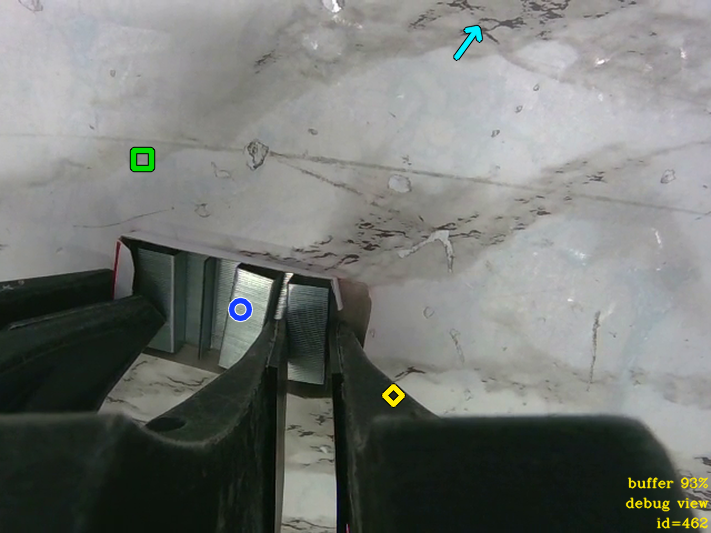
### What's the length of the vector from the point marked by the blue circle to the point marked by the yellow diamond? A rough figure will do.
8 cm

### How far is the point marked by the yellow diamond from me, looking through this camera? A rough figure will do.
9 cm

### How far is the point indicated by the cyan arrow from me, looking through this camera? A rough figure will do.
12 cm

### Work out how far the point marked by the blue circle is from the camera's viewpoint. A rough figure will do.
15 cm

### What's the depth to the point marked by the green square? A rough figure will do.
14 cm

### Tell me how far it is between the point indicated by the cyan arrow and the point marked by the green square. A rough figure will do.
10 cm

